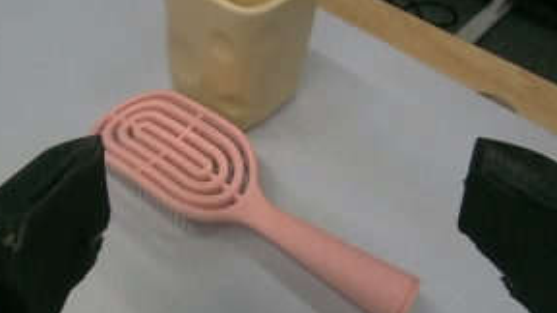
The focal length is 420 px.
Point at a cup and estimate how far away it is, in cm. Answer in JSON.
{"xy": [242, 24], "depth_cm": 23.7}
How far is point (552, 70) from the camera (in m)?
1.374
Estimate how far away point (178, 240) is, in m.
0.261
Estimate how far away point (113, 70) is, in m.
0.355
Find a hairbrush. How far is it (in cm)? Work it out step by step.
Position in the image: (219, 184)
Opposite edges: (110, 114), (414, 296)
Size in the image = √((414 - 110)² + (296 - 114)²) = 354 px
Physical size ≈ 21.4 cm
Distance from the camera = focal length · physical size / size in the image = 420 · 21.4 / 354 = 25.4 cm
